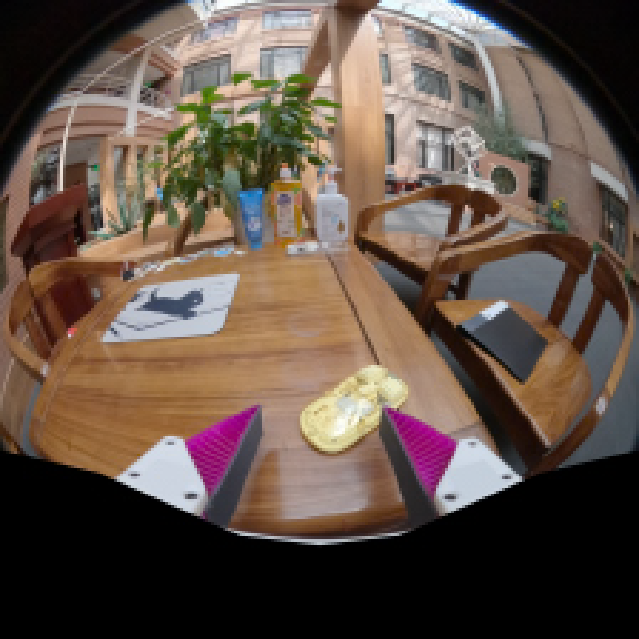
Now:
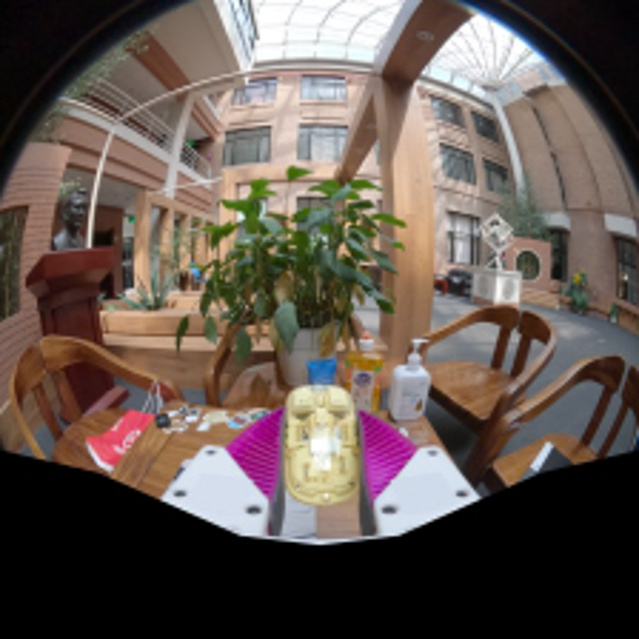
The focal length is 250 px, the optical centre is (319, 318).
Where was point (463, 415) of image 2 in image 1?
[410, 268]
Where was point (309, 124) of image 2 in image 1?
[271, 47]
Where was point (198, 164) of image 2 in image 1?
[157, 100]
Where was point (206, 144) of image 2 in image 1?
[164, 81]
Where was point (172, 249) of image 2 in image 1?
[137, 180]
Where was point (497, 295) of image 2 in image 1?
hidden
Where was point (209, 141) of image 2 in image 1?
[167, 78]
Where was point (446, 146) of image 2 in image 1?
[418, 65]
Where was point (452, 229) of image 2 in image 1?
[423, 138]
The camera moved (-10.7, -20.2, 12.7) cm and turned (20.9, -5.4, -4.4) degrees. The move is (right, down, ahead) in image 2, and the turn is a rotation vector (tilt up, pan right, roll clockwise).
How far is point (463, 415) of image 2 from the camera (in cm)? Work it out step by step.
Match in image 1: (410, 268)
Lens distortion: too large to triangulate
Depth by eye ~ 80.6 cm
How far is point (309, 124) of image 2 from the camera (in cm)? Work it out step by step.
Match in image 1: (271, 47)
Lens distortion: too large to triangulate
Depth by eye ~ 557.0 cm
